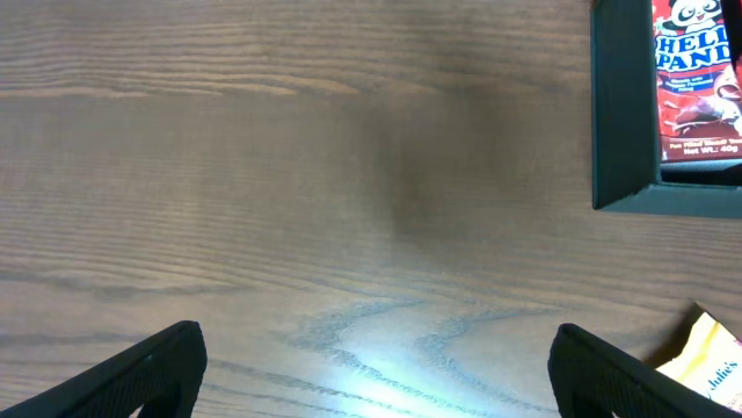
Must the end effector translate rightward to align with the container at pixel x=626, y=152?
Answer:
Yes.
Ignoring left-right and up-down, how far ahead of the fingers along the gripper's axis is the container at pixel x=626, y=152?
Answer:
Approximately 17.7 centimeters.
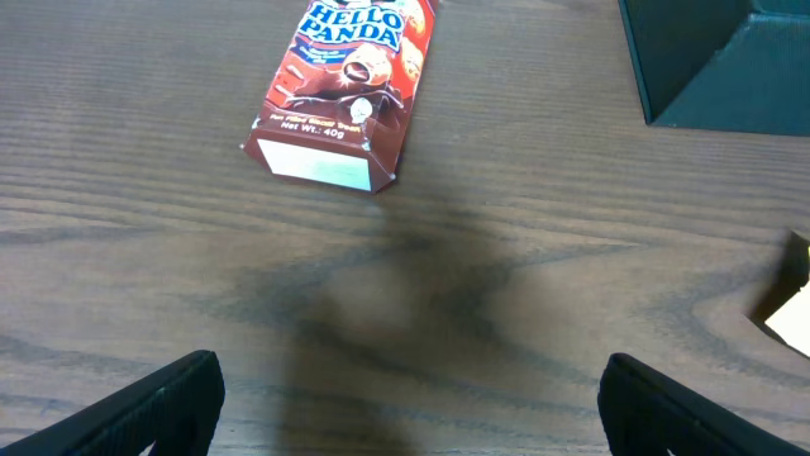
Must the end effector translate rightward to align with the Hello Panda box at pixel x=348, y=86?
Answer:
No.
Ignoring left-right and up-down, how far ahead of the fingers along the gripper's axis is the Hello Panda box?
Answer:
Approximately 13.7 centimeters.
